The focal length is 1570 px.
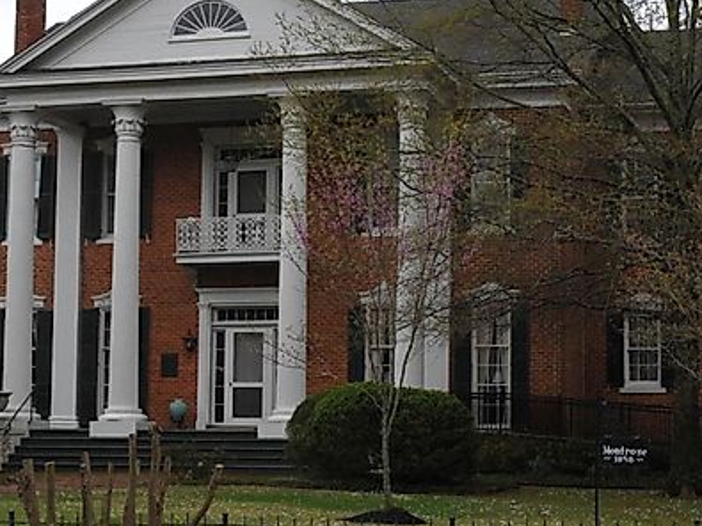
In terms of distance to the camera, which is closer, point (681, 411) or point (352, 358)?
point (681, 411)

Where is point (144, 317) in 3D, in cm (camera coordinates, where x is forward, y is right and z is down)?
(3382, -443, 117)

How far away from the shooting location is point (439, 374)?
30073 mm

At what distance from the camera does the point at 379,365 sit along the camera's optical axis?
21.9 m

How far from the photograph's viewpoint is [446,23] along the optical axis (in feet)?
83.4

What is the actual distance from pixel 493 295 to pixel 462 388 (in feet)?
17.2

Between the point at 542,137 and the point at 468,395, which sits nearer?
the point at 542,137

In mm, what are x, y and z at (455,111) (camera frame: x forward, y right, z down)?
(25103, 1676, -2427)

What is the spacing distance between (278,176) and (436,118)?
8285 millimetres

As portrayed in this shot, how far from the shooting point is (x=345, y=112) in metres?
26.5

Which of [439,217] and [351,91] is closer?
[439,217]

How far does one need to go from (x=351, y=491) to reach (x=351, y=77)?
729 centimetres

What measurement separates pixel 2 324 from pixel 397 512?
1687cm

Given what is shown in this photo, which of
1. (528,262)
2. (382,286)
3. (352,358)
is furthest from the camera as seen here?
(352,358)

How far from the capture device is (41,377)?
3394cm

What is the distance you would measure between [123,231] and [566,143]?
10.5 meters

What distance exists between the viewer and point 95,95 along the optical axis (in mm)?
31678

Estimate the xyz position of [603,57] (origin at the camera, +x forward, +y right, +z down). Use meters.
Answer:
(25.73, 4.14, -3.36)

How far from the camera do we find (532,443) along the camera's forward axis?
28621mm

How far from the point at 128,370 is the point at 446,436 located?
336 inches

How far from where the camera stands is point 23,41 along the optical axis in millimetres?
35931

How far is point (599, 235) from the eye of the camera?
24.2m

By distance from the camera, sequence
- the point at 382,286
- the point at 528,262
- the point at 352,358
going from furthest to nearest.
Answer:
the point at 352,358 > the point at 528,262 > the point at 382,286
